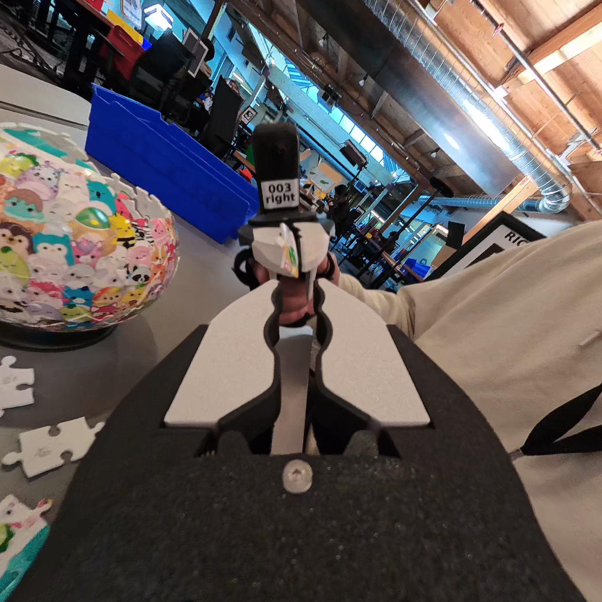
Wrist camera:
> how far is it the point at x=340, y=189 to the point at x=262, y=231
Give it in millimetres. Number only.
3506
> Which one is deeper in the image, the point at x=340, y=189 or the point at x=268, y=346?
point at x=340, y=189
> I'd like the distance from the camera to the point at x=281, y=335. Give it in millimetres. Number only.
396
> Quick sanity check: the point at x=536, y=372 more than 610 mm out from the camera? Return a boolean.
False
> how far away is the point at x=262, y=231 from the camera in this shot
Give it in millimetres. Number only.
220
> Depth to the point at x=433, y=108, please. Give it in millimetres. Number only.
3484
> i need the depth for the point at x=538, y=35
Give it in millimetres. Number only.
2686
